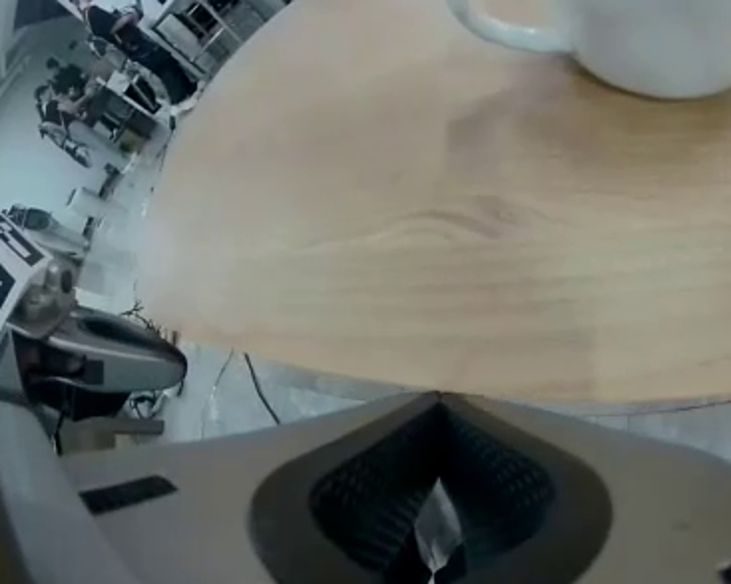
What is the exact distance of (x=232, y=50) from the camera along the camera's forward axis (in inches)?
99.93

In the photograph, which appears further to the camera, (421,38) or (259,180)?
(259,180)

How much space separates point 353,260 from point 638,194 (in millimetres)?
124

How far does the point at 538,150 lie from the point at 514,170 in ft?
0.045

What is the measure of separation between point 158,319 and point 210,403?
943mm

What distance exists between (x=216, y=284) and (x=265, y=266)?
0.056 m

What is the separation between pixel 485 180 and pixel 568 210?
0.038 meters

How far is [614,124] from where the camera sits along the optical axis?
8.0 cm

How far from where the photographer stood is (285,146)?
203 millimetres

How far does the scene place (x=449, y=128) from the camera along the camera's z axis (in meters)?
0.127

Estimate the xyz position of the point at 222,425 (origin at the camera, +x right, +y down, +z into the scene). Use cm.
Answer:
(-48.9, 45.3, 97.9)

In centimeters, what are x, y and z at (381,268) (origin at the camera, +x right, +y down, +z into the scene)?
(0.7, -1.1, 13.2)

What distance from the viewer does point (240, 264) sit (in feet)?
0.646

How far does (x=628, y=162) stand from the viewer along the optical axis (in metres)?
0.077

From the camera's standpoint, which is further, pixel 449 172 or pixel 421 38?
pixel 421 38

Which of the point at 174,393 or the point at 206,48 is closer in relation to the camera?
the point at 174,393

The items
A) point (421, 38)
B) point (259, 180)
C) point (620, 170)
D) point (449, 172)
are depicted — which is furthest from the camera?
point (259, 180)

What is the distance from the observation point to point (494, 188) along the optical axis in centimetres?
10.8

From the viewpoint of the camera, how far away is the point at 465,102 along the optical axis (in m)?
0.125

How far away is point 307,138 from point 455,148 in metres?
0.114

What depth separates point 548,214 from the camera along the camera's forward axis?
94 millimetres

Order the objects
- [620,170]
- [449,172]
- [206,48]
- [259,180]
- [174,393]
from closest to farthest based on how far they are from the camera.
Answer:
[620,170] < [449,172] < [259,180] < [174,393] < [206,48]

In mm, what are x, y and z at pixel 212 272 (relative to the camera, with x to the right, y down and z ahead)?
(-113, -12, 216)
